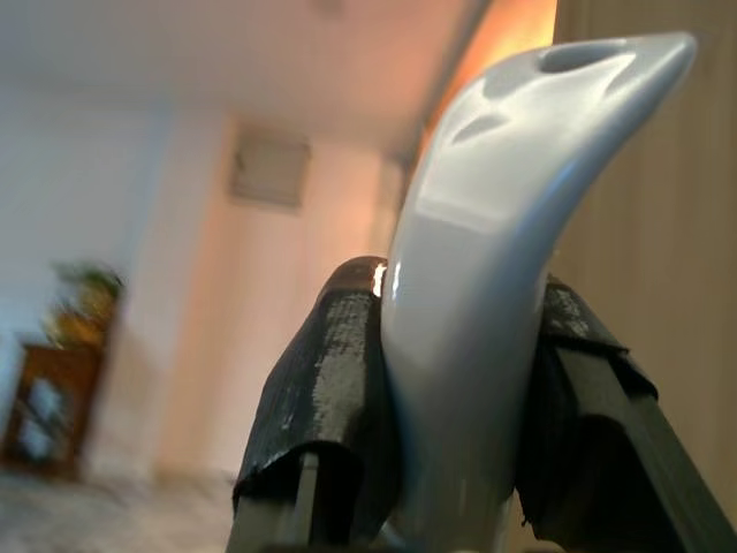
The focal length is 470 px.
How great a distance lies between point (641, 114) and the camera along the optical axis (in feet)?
0.198

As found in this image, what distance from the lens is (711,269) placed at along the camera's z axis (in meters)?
0.795

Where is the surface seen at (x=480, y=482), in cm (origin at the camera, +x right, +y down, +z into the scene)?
(1.6, 3.0, 6.5)

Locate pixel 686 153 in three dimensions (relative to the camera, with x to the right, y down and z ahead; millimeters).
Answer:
(570, -206, 832)

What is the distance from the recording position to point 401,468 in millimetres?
63

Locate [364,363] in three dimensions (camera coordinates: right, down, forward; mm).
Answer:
(-1, 12, 57)

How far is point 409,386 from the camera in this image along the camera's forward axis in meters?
0.060

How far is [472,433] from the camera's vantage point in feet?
0.202

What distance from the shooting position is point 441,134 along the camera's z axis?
0.213 feet

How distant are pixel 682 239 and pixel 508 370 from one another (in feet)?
3.005

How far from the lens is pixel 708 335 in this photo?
789 millimetres

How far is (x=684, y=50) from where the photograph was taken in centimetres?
6.1

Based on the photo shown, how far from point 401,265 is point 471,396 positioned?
0.019 meters

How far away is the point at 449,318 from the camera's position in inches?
2.24

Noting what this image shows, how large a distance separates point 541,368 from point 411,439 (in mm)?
20
